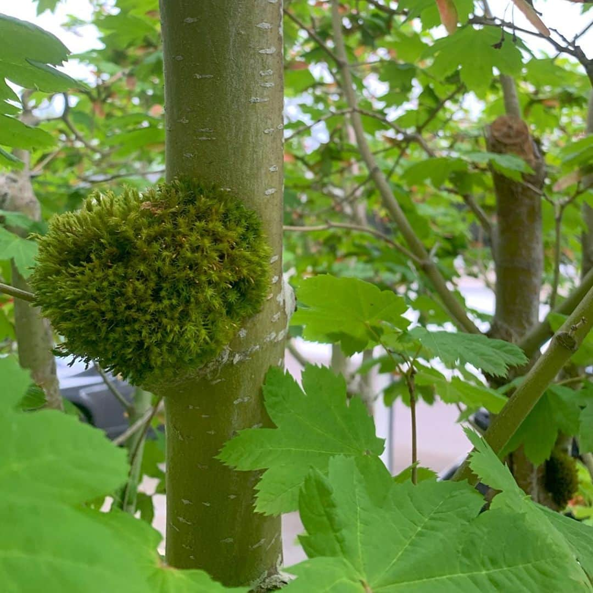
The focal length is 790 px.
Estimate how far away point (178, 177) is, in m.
0.302
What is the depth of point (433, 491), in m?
0.279
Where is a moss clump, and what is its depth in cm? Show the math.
Position in the image: (151, 277)
Edges: (37, 302), (268, 251)
Apparent size = √((268 - 37)² + (302 - 251)²) = 237 px
Physical size ≈ 8.7 cm
Distance from the camera = focal length · physical size / apparent size = 790 · 8.7 / 237 = 29.0 cm
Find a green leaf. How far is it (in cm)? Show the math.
Position in the image: (301, 435)
Edges: (256, 507), (346, 395)
Apparent size = √((346 - 256)² + (507 - 395)²) = 144 px
Physical size ≈ 5.7 cm
Distance from the camera = focal length · physical size / apparent size = 790 · 5.7 / 144 = 31.3 cm
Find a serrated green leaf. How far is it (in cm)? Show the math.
Position in the image: (419, 540)
Edges: (302, 519), (577, 566)
Apparent size = √((577 - 302)² + (566 - 519)²) = 279 px
Physical size ≈ 9.3 cm
Distance from the camera = focal length · physical size / apparent size = 790 · 9.3 / 279 = 26.3 cm
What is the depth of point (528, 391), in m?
0.308
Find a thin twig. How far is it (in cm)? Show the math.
Position in the image: (358, 229)
Edges: (286, 225), (421, 262)
Apparent size = √((421 - 286)² + (262 - 225)²) = 140 px
Physical size ≈ 8.3 cm
Distance from the camera = focal length · physical size / apparent size = 790 · 8.3 / 140 = 46.8 cm
